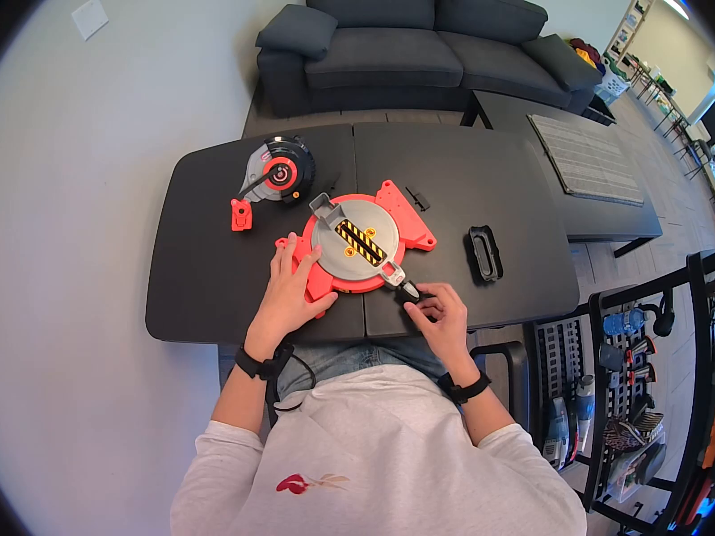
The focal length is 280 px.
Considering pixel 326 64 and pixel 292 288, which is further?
pixel 326 64

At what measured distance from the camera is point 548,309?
452 millimetres

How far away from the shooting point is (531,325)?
0.993m

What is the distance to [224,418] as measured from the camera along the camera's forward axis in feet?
1.080

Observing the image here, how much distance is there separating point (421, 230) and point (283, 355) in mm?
314

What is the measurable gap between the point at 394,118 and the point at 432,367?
4.571ft

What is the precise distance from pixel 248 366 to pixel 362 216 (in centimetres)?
30.6

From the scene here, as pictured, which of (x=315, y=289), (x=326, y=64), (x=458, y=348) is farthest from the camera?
(x=326, y=64)

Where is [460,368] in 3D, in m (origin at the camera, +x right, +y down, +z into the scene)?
(0.158, 0.153, 0.380)

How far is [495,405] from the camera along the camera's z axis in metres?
0.365

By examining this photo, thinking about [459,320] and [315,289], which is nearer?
[459,320]

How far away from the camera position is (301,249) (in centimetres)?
45.6

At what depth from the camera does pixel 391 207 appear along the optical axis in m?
0.473

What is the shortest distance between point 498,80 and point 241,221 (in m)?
1.554

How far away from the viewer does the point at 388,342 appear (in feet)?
1.772

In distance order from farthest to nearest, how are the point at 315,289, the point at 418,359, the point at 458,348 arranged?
1. the point at 418,359
2. the point at 315,289
3. the point at 458,348

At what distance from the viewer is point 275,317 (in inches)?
14.91

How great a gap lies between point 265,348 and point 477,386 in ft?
1.068

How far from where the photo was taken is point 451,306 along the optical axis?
15.26 inches

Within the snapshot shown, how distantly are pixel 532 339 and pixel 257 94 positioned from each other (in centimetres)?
188.4

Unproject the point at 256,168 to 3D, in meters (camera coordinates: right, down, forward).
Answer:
(-0.184, -0.182, 0.455)

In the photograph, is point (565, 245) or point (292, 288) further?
point (565, 245)

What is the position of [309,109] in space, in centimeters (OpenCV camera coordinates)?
(-27.5, -90.5, 136.8)
